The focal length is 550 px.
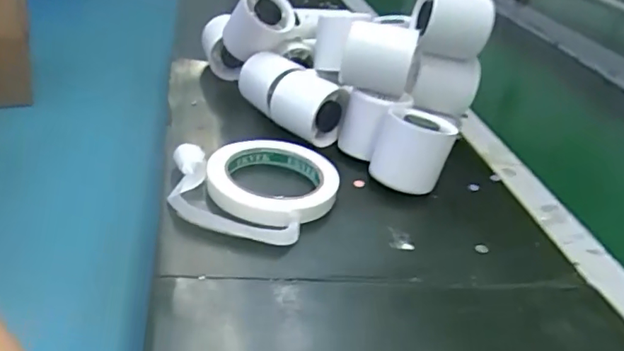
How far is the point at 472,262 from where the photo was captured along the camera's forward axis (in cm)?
41.2

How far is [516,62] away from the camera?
42.62 inches

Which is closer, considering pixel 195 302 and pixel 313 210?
pixel 195 302

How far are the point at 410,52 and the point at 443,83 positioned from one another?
8.3 cm

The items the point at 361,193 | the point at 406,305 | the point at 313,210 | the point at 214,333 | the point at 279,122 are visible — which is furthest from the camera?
the point at 279,122

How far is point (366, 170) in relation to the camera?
0.494 metres

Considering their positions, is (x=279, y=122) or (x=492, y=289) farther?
(x=279, y=122)

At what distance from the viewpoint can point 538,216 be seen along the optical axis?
47.2 cm

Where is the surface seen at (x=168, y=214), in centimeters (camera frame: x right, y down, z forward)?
(-10.8, 2.9, 40.3)

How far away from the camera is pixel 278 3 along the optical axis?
1.821 feet

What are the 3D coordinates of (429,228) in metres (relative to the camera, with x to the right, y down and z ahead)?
(0.090, 0.042, 0.440)

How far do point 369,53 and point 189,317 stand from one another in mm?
265

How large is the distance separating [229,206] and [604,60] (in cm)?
77.9

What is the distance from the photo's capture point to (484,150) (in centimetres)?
56.6

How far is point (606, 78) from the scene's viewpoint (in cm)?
89.9

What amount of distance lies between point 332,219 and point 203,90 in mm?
244

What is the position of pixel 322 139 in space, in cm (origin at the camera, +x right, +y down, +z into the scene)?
(0.8, -3.3, 51.5)

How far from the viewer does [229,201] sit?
40.3 cm

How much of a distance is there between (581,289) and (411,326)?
139 mm

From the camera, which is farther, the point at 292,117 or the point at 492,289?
the point at 292,117

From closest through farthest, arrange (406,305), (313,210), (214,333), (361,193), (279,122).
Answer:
(214,333)
(406,305)
(313,210)
(361,193)
(279,122)

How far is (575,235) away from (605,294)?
68 millimetres

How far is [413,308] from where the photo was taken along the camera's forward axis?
1.167 ft
